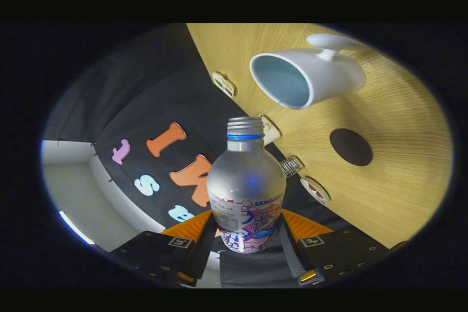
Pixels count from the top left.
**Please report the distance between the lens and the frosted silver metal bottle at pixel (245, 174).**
9.2 cm

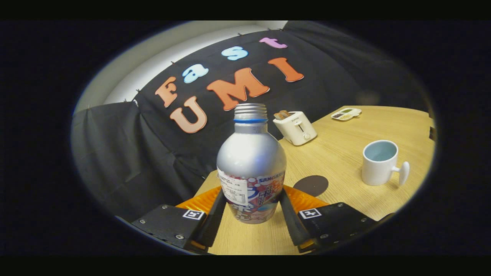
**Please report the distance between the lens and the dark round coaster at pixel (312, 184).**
27.6 cm

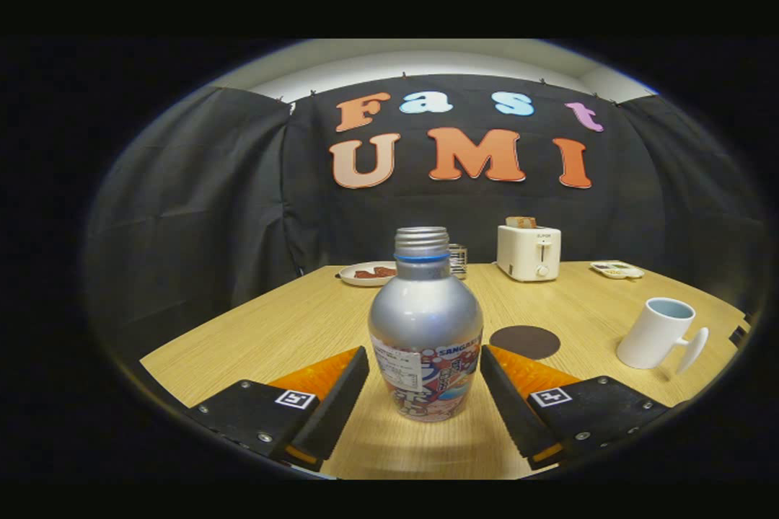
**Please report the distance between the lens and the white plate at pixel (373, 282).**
55.1 cm

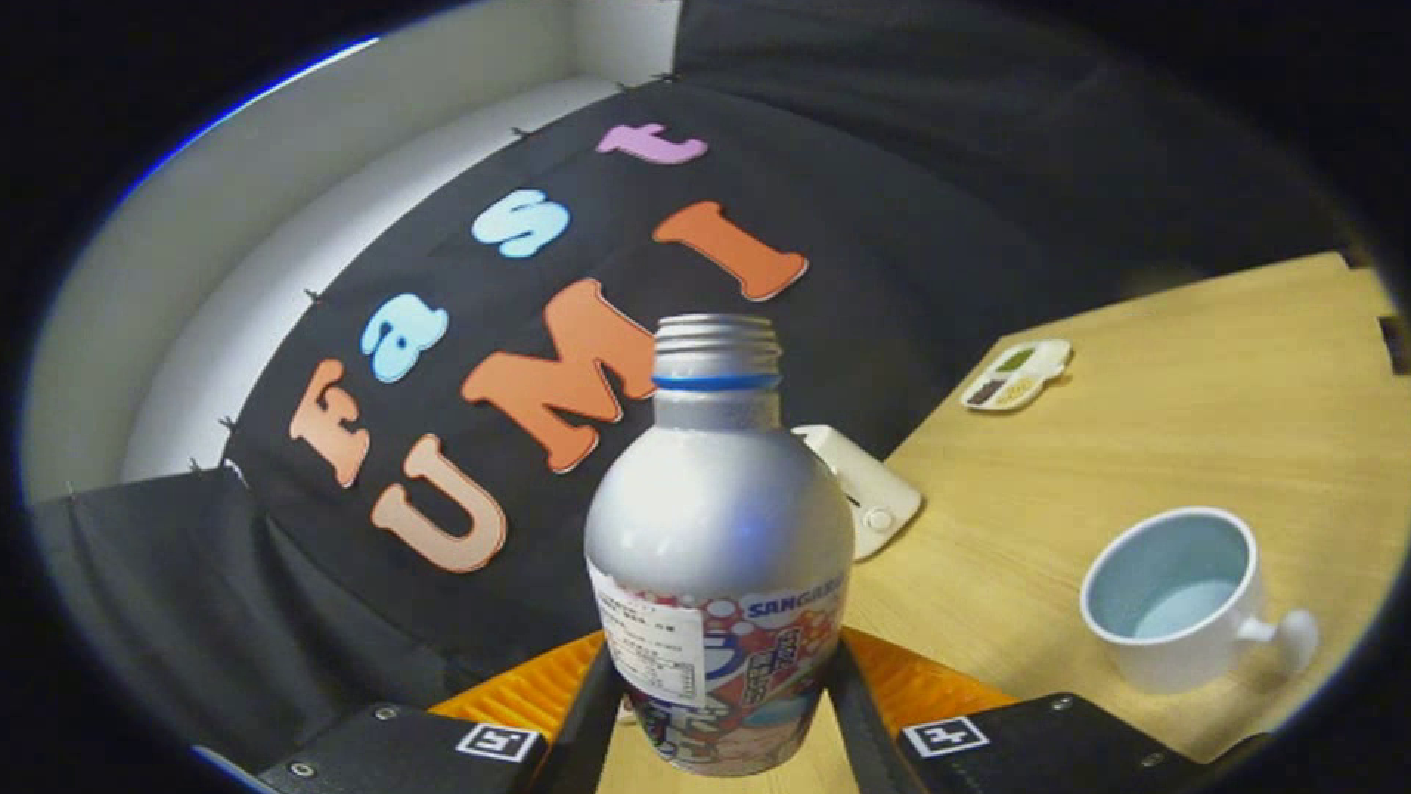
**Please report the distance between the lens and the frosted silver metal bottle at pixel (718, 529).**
9.1 cm

